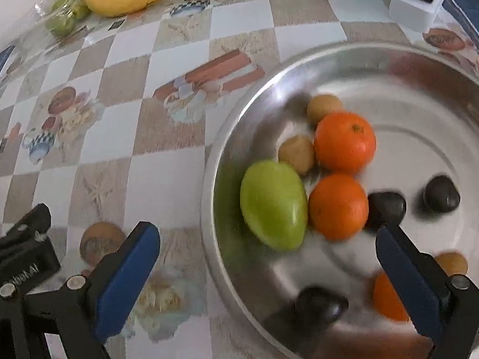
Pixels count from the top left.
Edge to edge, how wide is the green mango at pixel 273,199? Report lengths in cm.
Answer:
3.8
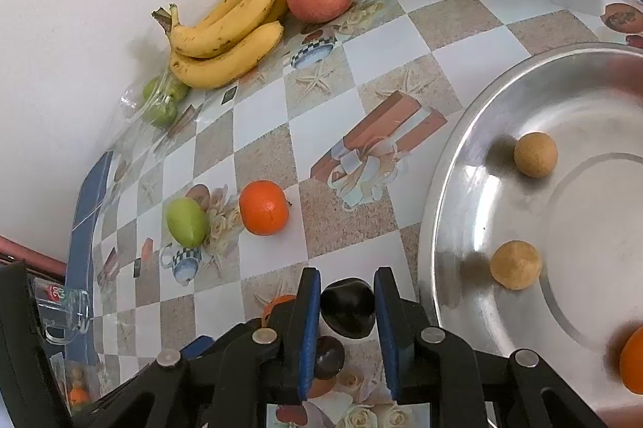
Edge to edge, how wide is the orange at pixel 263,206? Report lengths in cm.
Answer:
3.5
